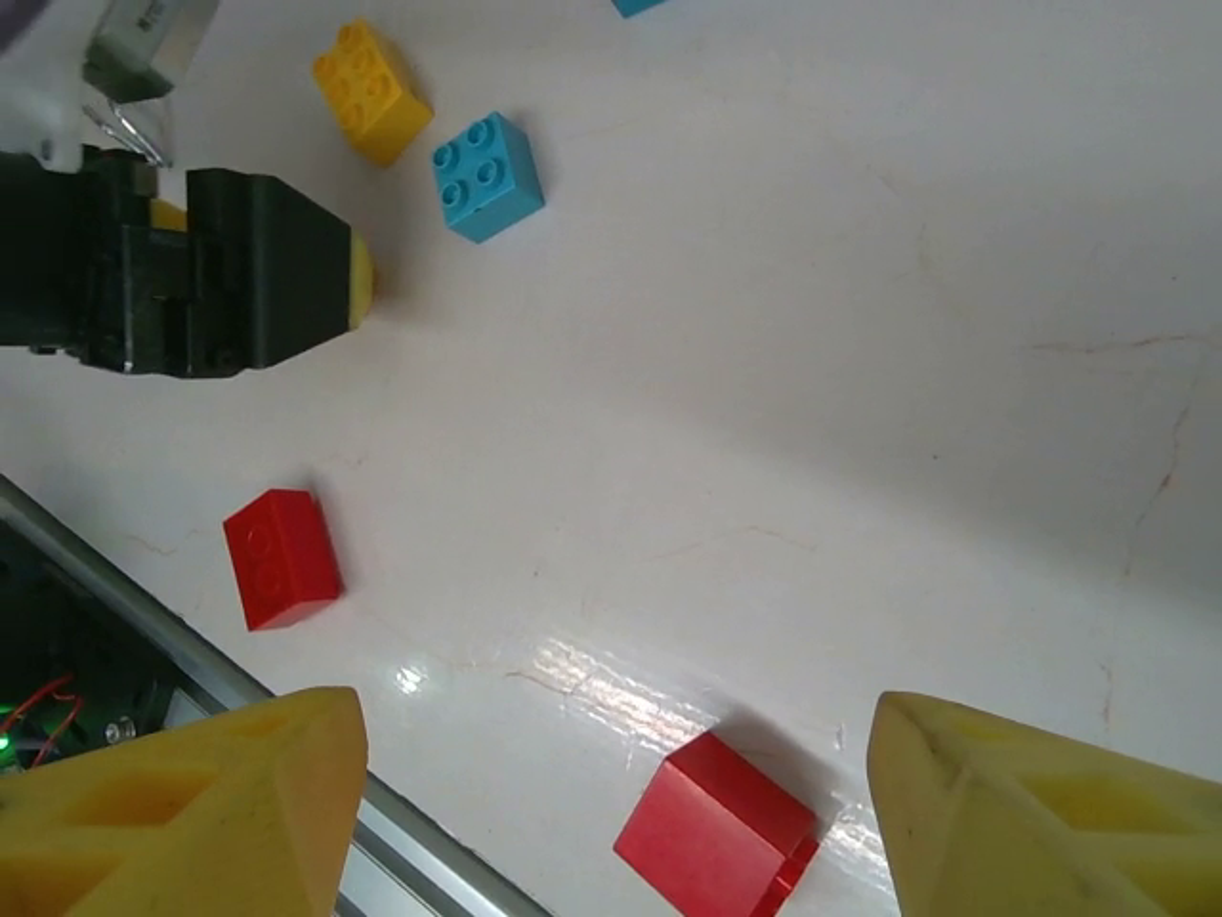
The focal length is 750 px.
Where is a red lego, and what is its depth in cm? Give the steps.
Location: (277, 539)
Edges: (267, 493), (298, 619)
Size in the image = √((298 − 267)² + (619 − 493)²) = 130 px
Physical size ≈ 5.1 cm
Distance = focal length × physical size ÷ size in the image = 750 × 5.1 ÷ 130 = 29.4 cm
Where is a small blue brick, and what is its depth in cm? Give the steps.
Location: (485, 172)
Edges: (460, 135), (511, 225)
Size in the image = √((511 − 460)² + (225 − 135)²) = 103 px
Physical size ≈ 3.5 cm
Distance = focal length × physical size ÷ size in the image = 750 × 3.5 ÷ 103 = 25.5 cm
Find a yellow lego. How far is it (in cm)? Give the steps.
Location: (363, 81)
Edges: (335, 113), (407, 72)
Size in the image = √((407 − 335)² + (113 − 72)²) = 83 px
Physical size ≈ 3.2 cm
Distance = focal length × physical size ÷ size in the image = 750 × 3.2 ÷ 83 = 28.9 cm
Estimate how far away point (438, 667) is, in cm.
27.6
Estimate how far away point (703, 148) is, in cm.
24.4
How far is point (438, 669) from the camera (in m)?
0.276
